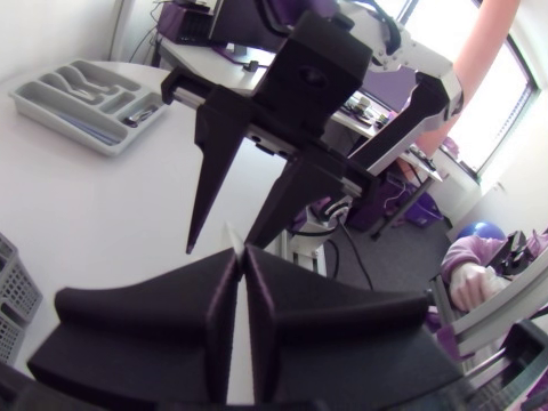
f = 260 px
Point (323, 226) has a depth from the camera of 0.433 meters.
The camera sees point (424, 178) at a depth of 1.826 meters.
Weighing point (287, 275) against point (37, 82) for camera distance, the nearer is point (287, 275).
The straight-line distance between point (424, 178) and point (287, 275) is 2.144 meters.
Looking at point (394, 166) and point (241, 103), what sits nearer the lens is point (241, 103).
